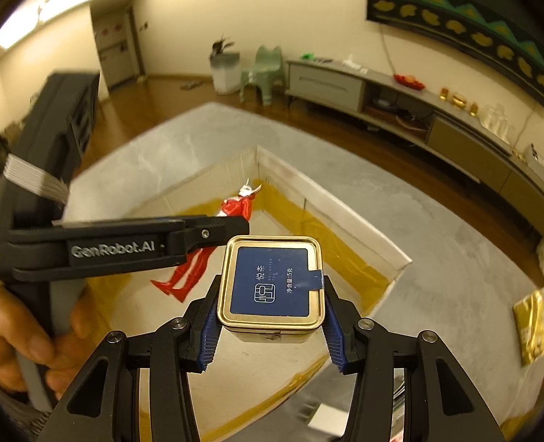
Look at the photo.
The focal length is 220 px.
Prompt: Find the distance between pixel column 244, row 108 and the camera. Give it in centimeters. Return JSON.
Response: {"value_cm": 177.6}

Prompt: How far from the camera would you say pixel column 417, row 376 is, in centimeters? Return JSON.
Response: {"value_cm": 5.0}

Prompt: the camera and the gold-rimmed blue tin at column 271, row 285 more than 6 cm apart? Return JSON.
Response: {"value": true}

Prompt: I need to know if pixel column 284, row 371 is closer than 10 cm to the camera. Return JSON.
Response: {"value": false}

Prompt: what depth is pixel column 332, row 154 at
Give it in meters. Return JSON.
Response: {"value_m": 0.484}

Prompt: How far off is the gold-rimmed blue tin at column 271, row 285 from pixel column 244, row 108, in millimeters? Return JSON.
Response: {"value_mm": 1977}

